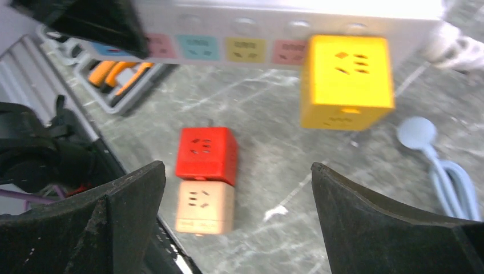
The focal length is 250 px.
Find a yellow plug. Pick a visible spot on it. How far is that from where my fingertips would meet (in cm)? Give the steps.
Where the fingertips would meet: pixel (236, 167), depth ≈ 14.9 cm
Yellow plug: pixel (347, 85), depth ≈ 17.8 cm
Ahead = object depth − fingertip depth = 17.8 − 14.9 = 2.9 cm
Right of the fingertips ≈ 7.8 cm
Down from the fingertips ≈ -5.5 cm
Straight-line distance = √(ahead² + right² + down²) = √(2.9² + 7.8² + (-5.5)²) = 10.0 cm
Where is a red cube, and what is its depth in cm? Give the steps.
Pixel: (207, 149)
Opposite edges: (205, 180), (211, 127)
Span in pixels = √((211 − 205)² + (180 − 127)²) = 53 px
Physical span ≈ 6.2 cm
Depth = focal length × physical span / span in pixels = 250 × 6.2 / 53 = 29.2 cm
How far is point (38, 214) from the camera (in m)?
0.069
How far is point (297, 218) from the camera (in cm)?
30.8
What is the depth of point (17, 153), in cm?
25.1
